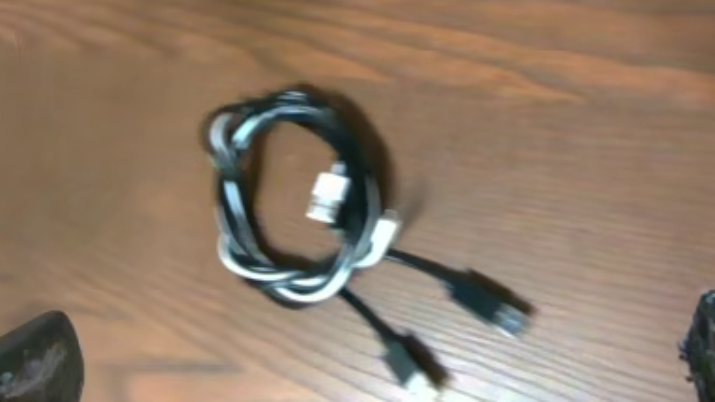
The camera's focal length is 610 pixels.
Counting only the direction the gripper points, the plug seen at (478,294) is ahead of the jaw tips by 170 millimetres.
Relative to the gripper, the plug seen at (478,294) is on the right.
